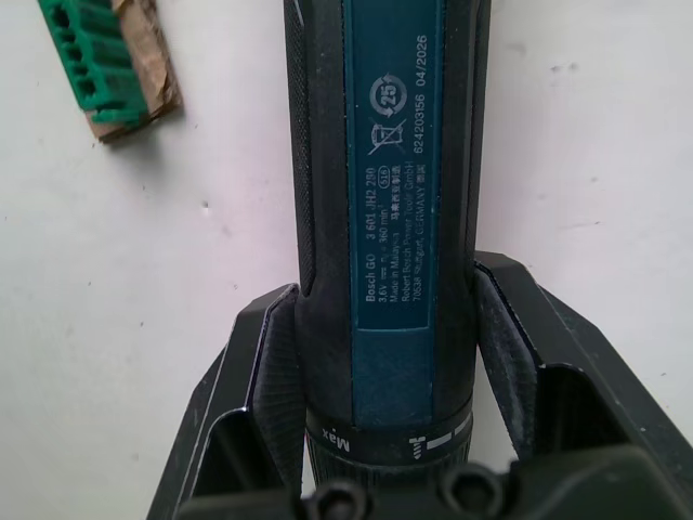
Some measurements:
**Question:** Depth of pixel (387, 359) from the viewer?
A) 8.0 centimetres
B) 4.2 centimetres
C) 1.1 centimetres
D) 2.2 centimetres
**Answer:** A

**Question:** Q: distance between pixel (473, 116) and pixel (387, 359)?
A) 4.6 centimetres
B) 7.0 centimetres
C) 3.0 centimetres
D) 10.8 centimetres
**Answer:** A

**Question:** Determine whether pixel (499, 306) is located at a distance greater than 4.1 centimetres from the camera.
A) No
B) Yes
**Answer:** B

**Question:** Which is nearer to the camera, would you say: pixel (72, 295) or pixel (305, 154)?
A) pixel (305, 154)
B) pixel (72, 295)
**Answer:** A

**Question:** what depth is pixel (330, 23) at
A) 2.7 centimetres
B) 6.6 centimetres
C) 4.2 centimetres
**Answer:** B

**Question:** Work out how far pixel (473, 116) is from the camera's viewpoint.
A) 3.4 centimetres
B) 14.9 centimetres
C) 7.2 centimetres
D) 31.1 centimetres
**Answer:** C

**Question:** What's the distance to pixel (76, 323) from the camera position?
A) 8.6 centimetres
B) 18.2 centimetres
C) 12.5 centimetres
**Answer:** C

